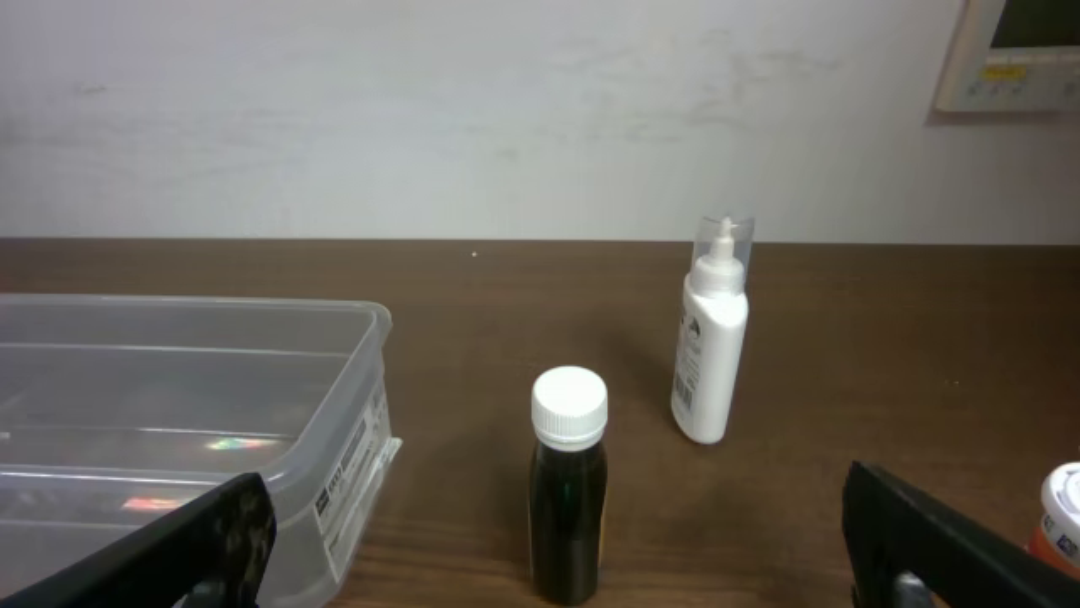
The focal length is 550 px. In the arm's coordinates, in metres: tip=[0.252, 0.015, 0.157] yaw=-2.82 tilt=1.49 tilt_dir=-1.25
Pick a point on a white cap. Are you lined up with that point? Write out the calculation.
White cap: at (567, 389)
Where the gripper would land if it went straight down: below the image
Error right in the image ≈ 0.011 m
Error up in the image ≈ 0.105 m
Image right, in the arm's axes = (cos(yaw), sin(yaw)) = (cos(-2.82), sin(-2.82)) = (-0.949, -0.316)
Image up, in the arm's axes = (-sin(yaw), cos(yaw)) = (0.316, -0.949)
Move = error right × image right + error up × image up = 0.011 × (-0.949, -0.316) + 0.105 × (0.316, -0.949) = (0.023, -0.103) m
Target = tip + move = (0.252, 0.015) + (0.023, -0.103) = (0.275, -0.088) m
Distance to move = √(0.023² + (-0.103)²) = 0.106 m
Lined up (within 0.02 m)? 0.106 ≥ 0.02, so no
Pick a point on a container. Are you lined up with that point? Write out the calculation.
Container: at (171, 394)
Where the gripper would land if it went straight down: below the image
Error right in the image ≈ -0.236 m
Error up in the image ≈ 0.205 m
Image right, in the arm's axes = (cos(yaw), sin(yaw)) = (cos(-2.82), sin(-2.82)) = (-0.949, -0.316)
Image up, in the arm's axes = (-sin(yaw), cos(yaw)) = (0.316, -0.949)
Move = error right × image right + error up × image up = -0.236 × (-0.949, -0.316) + 0.205 × (0.316, -0.949) = (0.289, -0.120) m
Target = tip + move = (0.252, 0.015) + (0.289, -0.120) = (0.541, -0.105) m
Distance to move = √(0.289² + (-0.120)²) = 0.313 m
Lined up (within 0.02 m)? 0.313 ≥ 0.02, so no
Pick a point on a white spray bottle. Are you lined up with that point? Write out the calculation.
White spray bottle: at (714, 296)
Where the gripper would land if it went straight down: below the image
Error right in the image ≈ 0.094 m
Error up in the image ≈ 0.197 m
Image right, in the arm's axes = (cos(yaw), sin(yaw)) = (cos(-2.82), sin(-2.82)) = (-0.949, -0.316)
Image up, in the arm's axes = (-sin(yaw), cos(yaw)) = (0.316, -0.949)
Move = error right × image right + error up × image up = 0.094 × (-0.949, -0.316) + 0.197 × (0.316, -0.949) = (-0.027, -0.217) m
Target = tip + move = (0.252, 0.015) + (-0.027, -0.217) = (0.225, -0.202) m
Distance to move = √((-0.027)² + (-0.217)²) = 0.219 m
Lined up (within 0.02 m)? 0.219 ≥ 0.02, so no
